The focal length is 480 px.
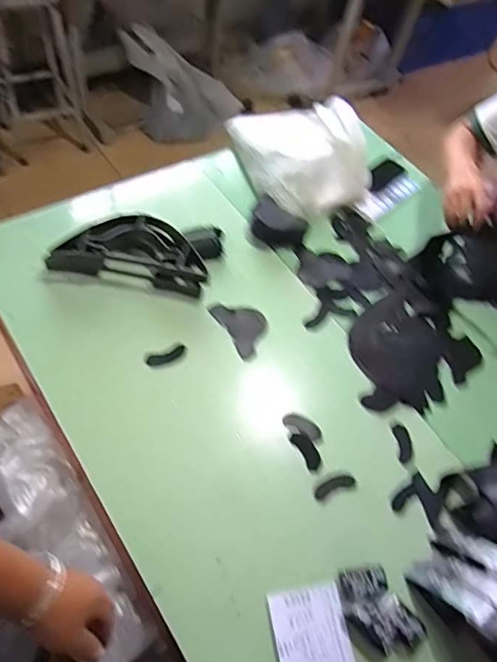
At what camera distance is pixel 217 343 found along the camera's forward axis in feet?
2.821

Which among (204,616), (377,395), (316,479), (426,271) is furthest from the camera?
(426,271)

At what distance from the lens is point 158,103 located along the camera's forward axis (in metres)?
2.229

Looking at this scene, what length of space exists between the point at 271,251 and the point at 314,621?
26.00 inches

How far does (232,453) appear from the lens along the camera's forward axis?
0.786 meters

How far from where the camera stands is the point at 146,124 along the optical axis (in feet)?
7.374

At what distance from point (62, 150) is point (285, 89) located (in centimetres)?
128.0

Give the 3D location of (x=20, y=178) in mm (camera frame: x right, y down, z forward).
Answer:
(-986, -658, 2057)

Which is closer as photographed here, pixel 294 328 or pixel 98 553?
pixel 98 553

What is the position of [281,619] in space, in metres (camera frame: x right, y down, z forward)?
(0.044, 0.387, 0.641)

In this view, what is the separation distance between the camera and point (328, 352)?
881 millimetres

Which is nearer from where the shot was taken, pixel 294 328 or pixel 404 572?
pixel 404 572

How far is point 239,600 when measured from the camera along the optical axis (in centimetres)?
67.1

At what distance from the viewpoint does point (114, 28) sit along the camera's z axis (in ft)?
7.230

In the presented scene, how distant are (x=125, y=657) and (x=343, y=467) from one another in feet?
1.330

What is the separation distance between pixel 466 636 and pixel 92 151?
2.215 meters

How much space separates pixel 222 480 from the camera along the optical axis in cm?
76.8

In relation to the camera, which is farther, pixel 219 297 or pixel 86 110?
pixel 86 110

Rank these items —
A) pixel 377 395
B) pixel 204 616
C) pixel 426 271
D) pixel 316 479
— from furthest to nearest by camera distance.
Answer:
pixel 426 271
pixel 377 395
pixel 316 479
pixel 204 616

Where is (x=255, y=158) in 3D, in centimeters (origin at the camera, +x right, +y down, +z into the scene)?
(1.5, -39.6, 110.2)

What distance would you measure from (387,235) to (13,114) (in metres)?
1.707

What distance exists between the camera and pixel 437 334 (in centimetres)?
95.7

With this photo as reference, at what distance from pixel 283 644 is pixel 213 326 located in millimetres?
501
